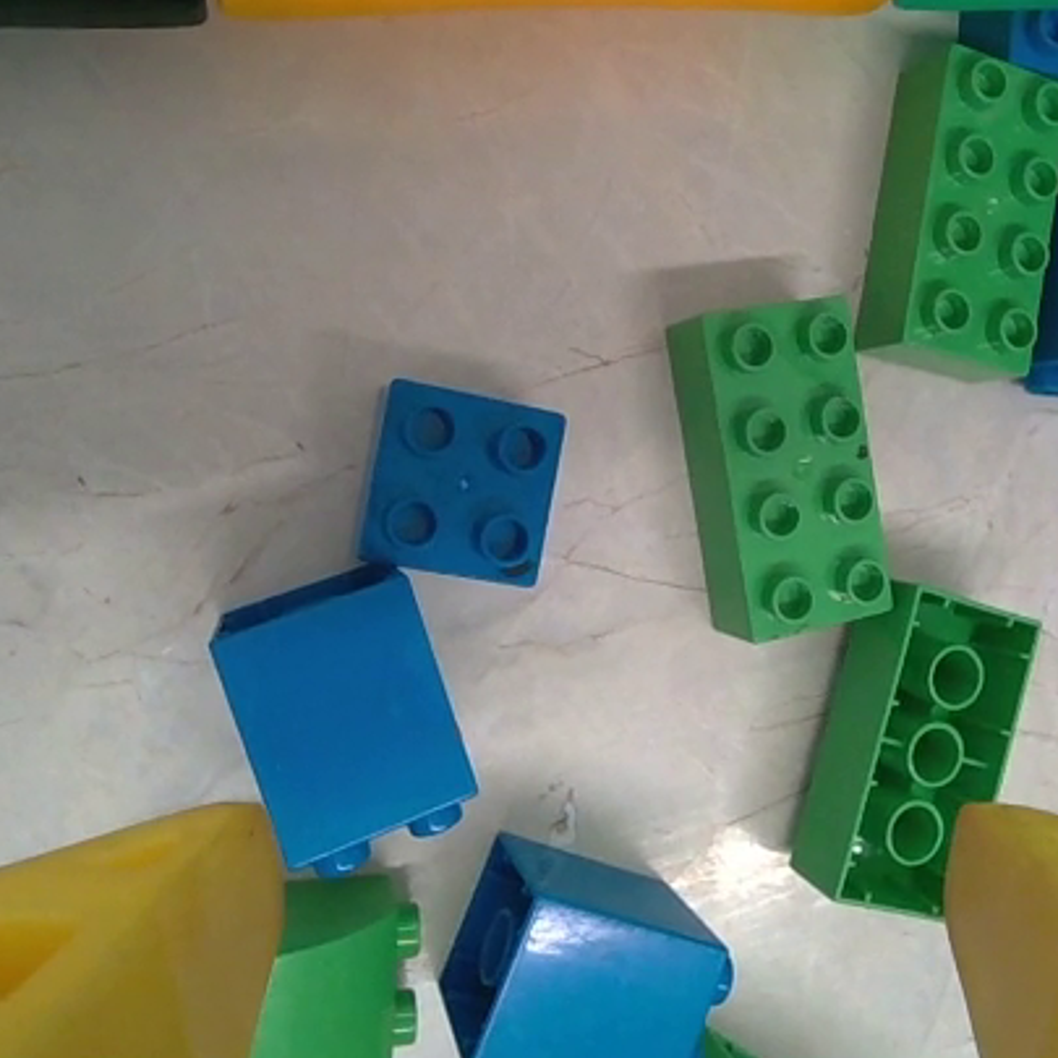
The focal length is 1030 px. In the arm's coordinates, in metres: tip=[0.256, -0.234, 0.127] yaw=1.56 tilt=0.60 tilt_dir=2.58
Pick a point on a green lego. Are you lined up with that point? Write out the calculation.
Green lego: at (764, 372)
Where the gripper would land if it went straight down: (450, 713)
Gap right in the picture ≈ 0.061 m
Gap up in the picture ≈ 0.059 m
Picture right, in the arm's axes = (cos(yaw), sin(yaw)) = (cos(1.56), sin(1.56)) = (0.011, 1.000)
Picture up, in the arm's axes = (-sin(yaw), cos(yaw)) = (-1.000, 0.011)
Move = gap right × picture right + gap up × picture up = 0.061 × (0.011, 1.000) + 0.059 × (-1.000, 0.011) = (-0.058, 0.062) m
New position = tip + move = (0.256, -0.234) + (-0.058, 0.062) = (0.198, -0.172) m
Length of the move = √((-0.058)² + 0.062²) = 0.085 m
Lined up (within 0.02 m)? 0.085 ≥ 0.02, so no
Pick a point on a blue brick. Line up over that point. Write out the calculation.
Blue brick: at (327, 672)
Where the gripper would land if it went straight down: (450, 713)
Gap right in the picture ≈ -0.019 m
Gap up in the picture ≈ 0.007 m
Picture right, in the arm's axes = (cos(yaw), sin(yaw)) = (cos(1.56), sin(1.56)) = (0.011, 1.000)
Picture up, in the arm's axes = (-sin(yaw), cos(yaw)) = (-1.000, 0.011)
Move = gap right × picture right + gap up × picture up = -0.019 × (0.011, 1.000) + 0.007 × (-1.000, 0.011) = (-0.007, -0.019) m
New position = tip + move = (0.256, -0.234) + (-0.007, -0.019) = (0.249, -0.253) m
Length of the move = √((-0.007)² + (-0.019)²) = 0.02025 m
Lined up to begin with (within 0.02 m)? 0.02025 ≥ 0.02, so no
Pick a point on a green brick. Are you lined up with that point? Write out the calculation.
Green brick: at (926, 698)
Where the gripper would land if it went straight down: (450, 713)
Gap right in the picture ≈ 0.099 m
Gap up in the picture ≈ -0.006 m
Picture right, in the arm's axes = (cos(yaw), sin(yaw)) = (cos(1.56), sin(1.56)) = (0.011, 1.000)
Picture up, in the arm's axes = (-sin(yaw), cos(yaw)) = (-1.000, 0.011)
Move = gap right × picture right + gap up × picture up = 0.099 × (0.011, 1.000) + (-0.006) × (-1.000, 0.011) = (0.007, 0.099) m
New position = tip + move = (0.256, -0.234) + (0.007, 0.099) = (0.263, -0.135) m
Length of the move = √(0.007² + 0.099²) = 0.099 m
Lined up (within 0.02 m)? 0.099 ≥ 0.02, so no
